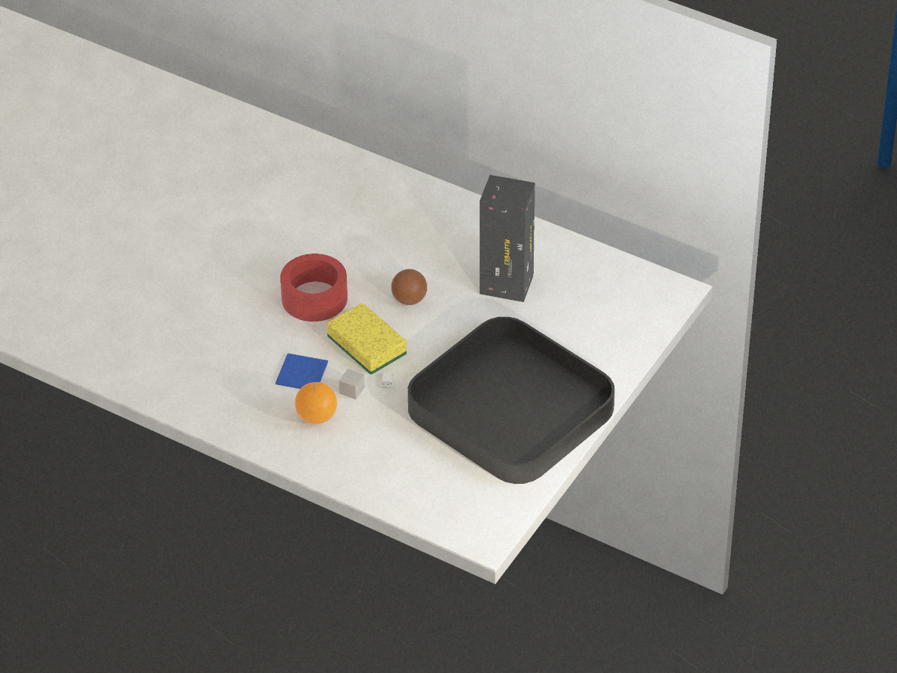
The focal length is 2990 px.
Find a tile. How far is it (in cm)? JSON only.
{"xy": [300, 371], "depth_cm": 458.9}
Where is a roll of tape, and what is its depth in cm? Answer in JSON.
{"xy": [314, 301], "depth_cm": 464.0}
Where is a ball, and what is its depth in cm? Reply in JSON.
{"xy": [409, 286], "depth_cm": 465.4}
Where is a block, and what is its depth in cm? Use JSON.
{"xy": [351, 383], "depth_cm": 453.5}
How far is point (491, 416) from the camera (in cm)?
451.9
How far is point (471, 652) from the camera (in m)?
5.324
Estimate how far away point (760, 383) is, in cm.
578.6
